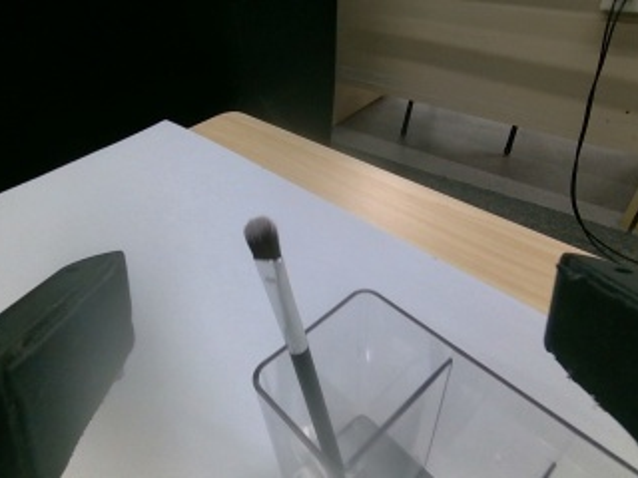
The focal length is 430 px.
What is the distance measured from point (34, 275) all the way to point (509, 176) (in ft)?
5.190

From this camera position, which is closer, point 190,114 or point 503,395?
point 503,395

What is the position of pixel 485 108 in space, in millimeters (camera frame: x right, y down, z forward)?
(524, -413, 1391)

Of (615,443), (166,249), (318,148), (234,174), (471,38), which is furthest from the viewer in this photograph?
(471,38)

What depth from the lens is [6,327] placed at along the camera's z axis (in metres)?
0.059

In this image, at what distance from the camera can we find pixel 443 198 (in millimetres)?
425

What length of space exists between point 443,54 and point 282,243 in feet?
4.112

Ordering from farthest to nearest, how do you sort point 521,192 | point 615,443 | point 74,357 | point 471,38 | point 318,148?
point 521,192
point 471,38
point 318,148
point 615,443
point 74,357

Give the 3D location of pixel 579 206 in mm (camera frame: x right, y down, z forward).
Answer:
(844, -107, 1444)

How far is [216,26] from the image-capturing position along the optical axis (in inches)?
35.60

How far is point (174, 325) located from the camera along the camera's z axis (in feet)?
0.963

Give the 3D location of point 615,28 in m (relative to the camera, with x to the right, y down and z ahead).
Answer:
(0.717, -0.511, 1.080)

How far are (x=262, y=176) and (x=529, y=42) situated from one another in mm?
1113

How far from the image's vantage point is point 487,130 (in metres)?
1.866

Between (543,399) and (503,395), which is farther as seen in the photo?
(543,399)

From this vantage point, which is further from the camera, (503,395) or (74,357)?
(503,395)

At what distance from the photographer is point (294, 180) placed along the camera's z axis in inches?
18.13

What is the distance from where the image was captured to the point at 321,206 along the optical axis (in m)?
0.387

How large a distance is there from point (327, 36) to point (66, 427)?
1.290 meters

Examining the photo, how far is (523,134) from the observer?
5.955 feet

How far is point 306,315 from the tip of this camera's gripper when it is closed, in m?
0.188

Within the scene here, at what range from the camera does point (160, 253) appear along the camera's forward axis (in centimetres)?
35.0

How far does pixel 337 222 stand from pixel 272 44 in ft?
2.741

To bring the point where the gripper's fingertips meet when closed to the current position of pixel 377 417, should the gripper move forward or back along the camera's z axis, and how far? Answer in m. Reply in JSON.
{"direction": "forward", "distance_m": 0.111}

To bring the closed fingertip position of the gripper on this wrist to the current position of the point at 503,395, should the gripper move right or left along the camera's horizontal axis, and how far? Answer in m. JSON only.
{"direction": "right", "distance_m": 0.057}

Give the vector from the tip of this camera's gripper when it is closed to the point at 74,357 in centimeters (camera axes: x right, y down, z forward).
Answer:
(-4.2, 1.3, -4.6)

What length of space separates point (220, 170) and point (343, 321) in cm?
30.8
